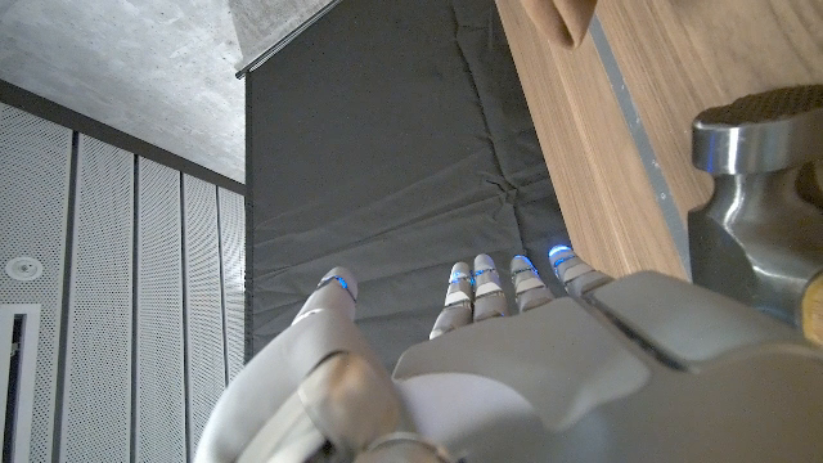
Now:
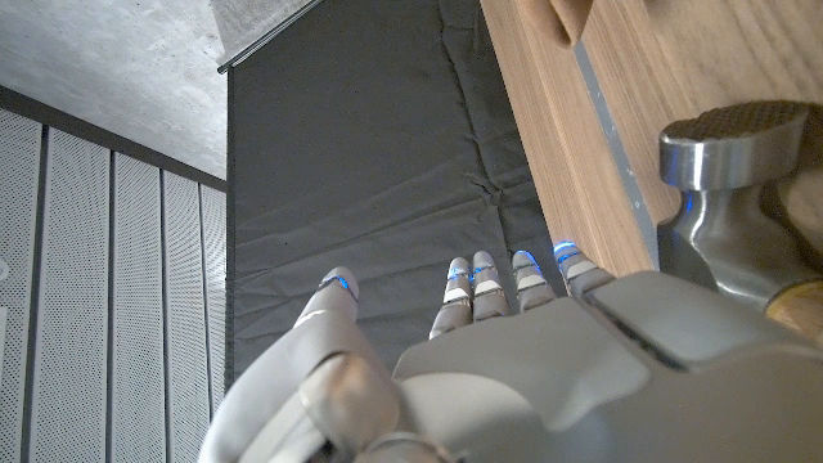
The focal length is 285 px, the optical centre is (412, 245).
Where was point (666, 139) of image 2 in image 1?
[699, 125]
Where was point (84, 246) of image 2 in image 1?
[110, 246]
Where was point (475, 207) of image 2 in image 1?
[490, 205]
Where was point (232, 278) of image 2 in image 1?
[250, 277]
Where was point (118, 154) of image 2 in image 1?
[142, 158]
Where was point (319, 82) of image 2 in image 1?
[334, 85]
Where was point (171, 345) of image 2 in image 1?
[191, 342]
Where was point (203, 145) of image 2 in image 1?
[221, 149]
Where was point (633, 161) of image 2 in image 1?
[659, 152]
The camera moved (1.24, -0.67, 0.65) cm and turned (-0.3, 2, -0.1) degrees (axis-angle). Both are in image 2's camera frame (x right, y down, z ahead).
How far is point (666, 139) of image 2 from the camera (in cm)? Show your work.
Match in image 1: (699, 125)
Lens distortion: small, but non-square pixels can throw off triangulation
Depth by eye ~ 12.0 cm
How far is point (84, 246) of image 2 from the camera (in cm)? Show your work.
Match in image 1: (110, 246)
Lens distortion: small
Corrected for the turn = (110, 246) rotated by (0.3, -2, 0.1) degrees = (88, 244)
Shift in x = 88 - 84 = 4 px, too small to triangulate
Depth by eye ~ 116.6 cm
